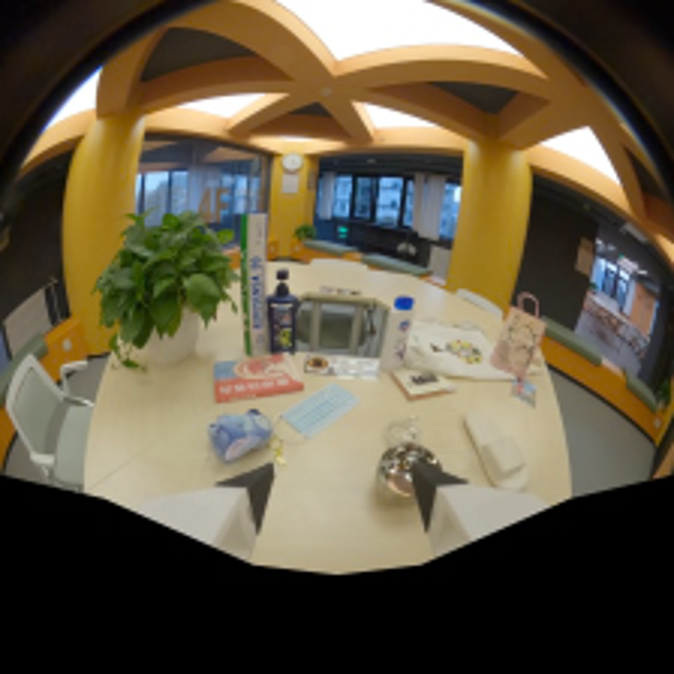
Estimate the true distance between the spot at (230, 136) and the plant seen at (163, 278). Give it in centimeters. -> About 367 cm.
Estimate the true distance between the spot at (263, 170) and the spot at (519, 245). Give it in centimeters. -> About 449 cm.
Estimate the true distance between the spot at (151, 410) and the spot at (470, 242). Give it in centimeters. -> About 304 cm.
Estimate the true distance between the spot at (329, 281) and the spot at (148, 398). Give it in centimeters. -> About 111 cm.
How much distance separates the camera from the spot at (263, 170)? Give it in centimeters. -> About 414 cm.
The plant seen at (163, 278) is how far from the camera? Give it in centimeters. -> About 45 cm.
